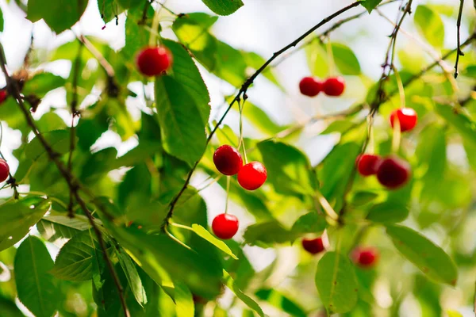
[request] Which one's nearer, the thin twig at (74, 115) or the cherry stem at (400, 87)?
[reply] the thin twig
[request] The cherry pair at (236, 166) is how far from the camera?
[reply] 479 mm
[request] How far would I have to move to get from the thin twig at (74, 115) to the green leaf at (179, 120) in a straight line?
[reply] 70 mm
[request] What distance separates the green leaf at (179, 120) from the camera?
[reply] 472 mm
